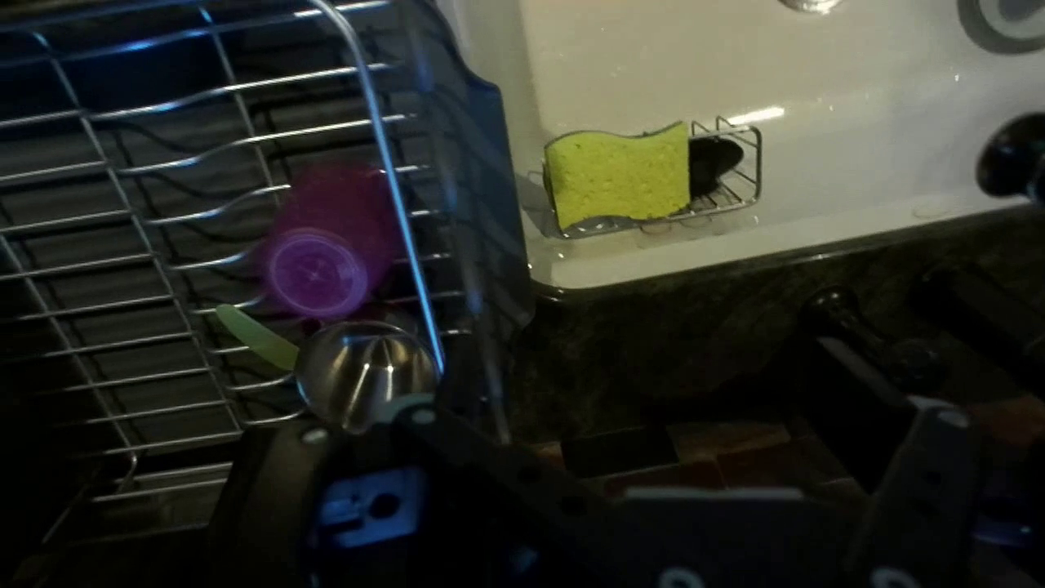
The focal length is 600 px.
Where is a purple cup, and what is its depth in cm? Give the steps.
Location: (331, 247)
Edges: (280, 210), (389, 269)
Size in pixels = √((389 - 280)² + (269 - 210)²) = 124 px
Actual size ≈ 6.4 cm
Distance = focal length × actual size / size in pixels = 600 × 6.4 / 124 = 31.0 cm
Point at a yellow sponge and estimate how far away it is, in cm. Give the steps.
Location: (618, 176)
Edges: (548, 183), (688, 167)
Size in pixels = √((688 - 548)² + (183 - 167)²) = 141 px
Actual size ≈ 11.7 cm
Distance = focal length × actual size / size in pixels = 600 × 11.7 / 141 = 49.8 cm
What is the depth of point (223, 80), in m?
0.353
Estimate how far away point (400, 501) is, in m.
0.114
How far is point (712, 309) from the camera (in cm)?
50.2
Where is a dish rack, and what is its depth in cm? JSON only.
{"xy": [183, 99], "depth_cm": 32.7}
